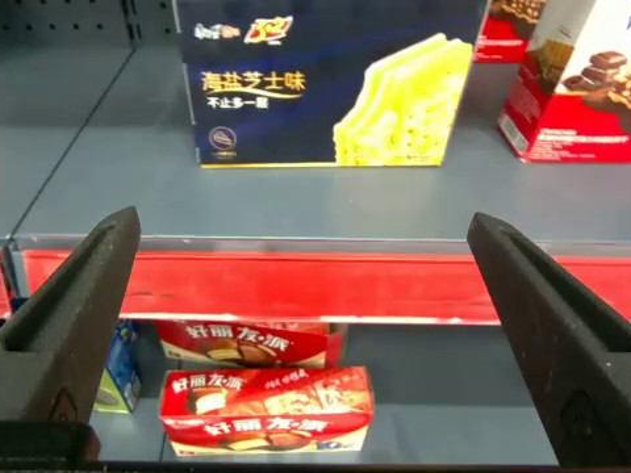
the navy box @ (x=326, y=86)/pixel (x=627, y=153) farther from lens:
pixel (x=627, y=153)
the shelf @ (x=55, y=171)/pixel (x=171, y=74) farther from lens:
pixel (x=171, y=74)
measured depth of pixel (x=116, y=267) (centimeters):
10.1
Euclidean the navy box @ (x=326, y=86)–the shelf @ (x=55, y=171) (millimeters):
189
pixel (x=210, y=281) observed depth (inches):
9.9
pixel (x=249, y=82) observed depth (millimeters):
247
